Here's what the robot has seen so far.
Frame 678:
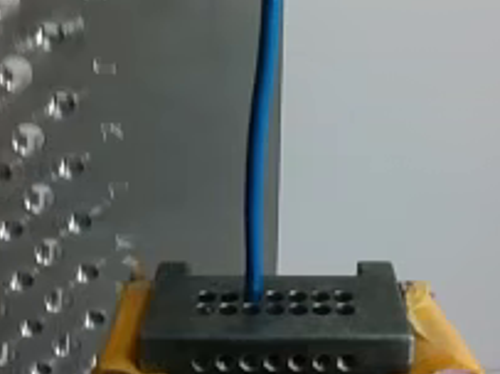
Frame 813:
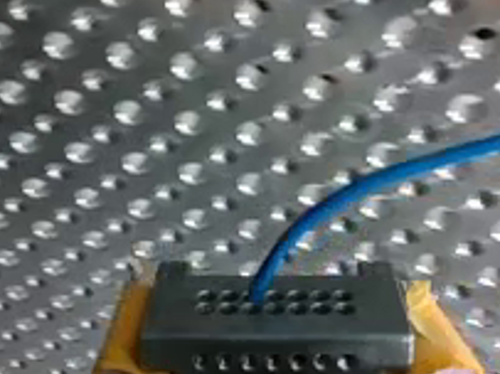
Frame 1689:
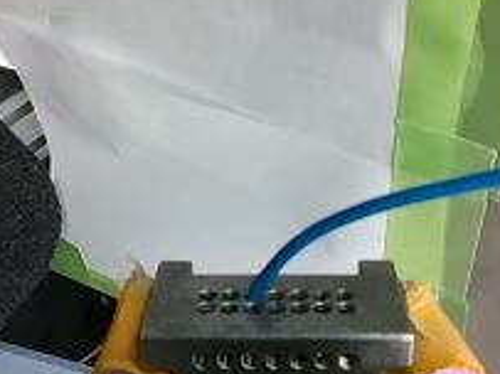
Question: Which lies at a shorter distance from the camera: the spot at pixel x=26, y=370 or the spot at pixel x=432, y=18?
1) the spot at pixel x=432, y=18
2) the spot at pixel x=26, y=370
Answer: 1

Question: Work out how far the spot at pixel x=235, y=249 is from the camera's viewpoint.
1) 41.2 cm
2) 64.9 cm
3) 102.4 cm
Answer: 1

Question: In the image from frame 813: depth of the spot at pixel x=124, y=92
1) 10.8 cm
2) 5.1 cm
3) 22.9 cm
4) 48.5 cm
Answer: 3

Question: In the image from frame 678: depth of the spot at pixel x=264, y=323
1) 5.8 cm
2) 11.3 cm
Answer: 2

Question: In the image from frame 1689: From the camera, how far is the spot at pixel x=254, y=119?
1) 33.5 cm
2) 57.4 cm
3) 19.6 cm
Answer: 1

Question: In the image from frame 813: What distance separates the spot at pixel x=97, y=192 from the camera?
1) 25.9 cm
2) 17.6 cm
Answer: 1

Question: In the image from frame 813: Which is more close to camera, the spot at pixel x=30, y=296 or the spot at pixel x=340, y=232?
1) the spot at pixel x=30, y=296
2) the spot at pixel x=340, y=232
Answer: 2

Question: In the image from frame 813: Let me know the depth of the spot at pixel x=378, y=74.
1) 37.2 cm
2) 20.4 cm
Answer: 2

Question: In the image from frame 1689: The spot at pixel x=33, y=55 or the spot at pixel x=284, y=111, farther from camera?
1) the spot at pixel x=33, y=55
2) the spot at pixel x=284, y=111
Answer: 1

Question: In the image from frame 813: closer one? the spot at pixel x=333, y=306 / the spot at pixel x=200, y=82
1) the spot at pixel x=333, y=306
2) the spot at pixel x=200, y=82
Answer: 1

